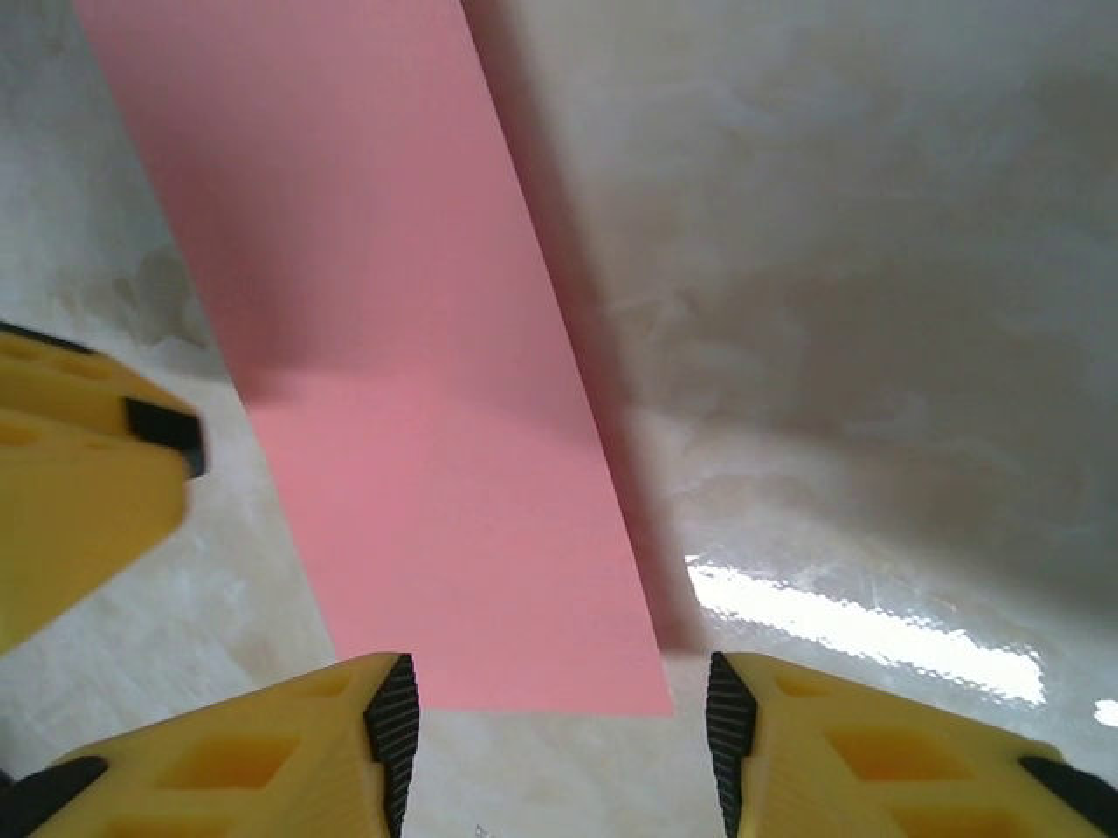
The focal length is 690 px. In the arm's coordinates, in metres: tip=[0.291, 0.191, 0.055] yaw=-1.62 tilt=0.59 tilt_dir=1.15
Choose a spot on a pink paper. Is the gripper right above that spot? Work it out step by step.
Pink paper: pixel (320, 140)
Where the gripper would land: (689, 561)
Error right in the picture ≈ -0.086 m
Error up in the picture ≈ 0.082 m
Picture right, in the arm's axes = (cos(yaw), sin(yaw)) = (cos(-1.62), sin(-1.62)) = (-0.049, -0.999)
Picture up, in the arm's axes = (-sin(yaw), cos(yaw)) = (0.999, -0.049)
Move = error right × picture right + error up × picture up = -0.086 × (-0.049, -0.999) + 0.082 × (0.999, -0.049) = (0.086, 0.082) m
Target = tip + move = (0.291, 0.191) + (0.086, 0.082) = (0.377, 0.273) m
Distance to move = √(0.086² + 0.082²) = 0.119 m
Lined up (within 0.02 m)? 0.119 ≥ 0.02, so no
